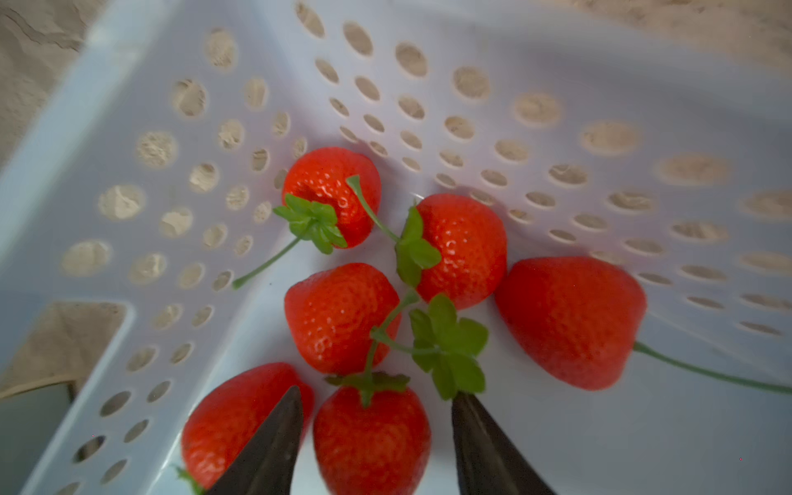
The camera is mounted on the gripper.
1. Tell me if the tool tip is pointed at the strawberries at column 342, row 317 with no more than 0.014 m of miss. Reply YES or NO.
NO
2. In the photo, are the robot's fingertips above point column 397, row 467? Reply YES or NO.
YES
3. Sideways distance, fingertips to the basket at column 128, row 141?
left by 5.8 cm
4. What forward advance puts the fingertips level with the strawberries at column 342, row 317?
approx. 0.6 cm
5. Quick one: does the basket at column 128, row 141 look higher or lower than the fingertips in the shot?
higher
